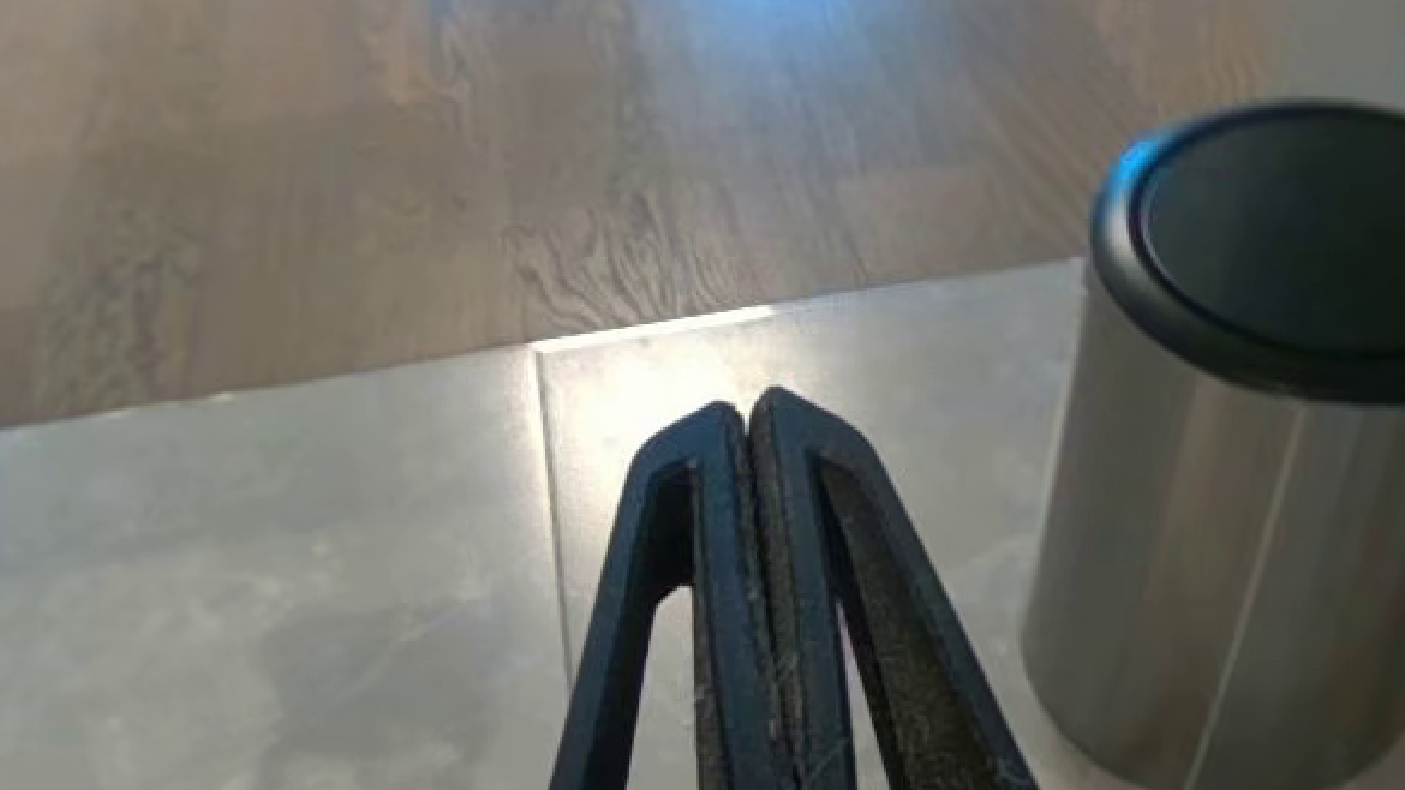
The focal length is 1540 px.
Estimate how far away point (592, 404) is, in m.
1.034
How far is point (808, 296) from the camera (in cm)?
108.1
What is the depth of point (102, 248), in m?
1.205
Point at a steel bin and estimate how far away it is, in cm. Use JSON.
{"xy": [1305, 433], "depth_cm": 61.8}
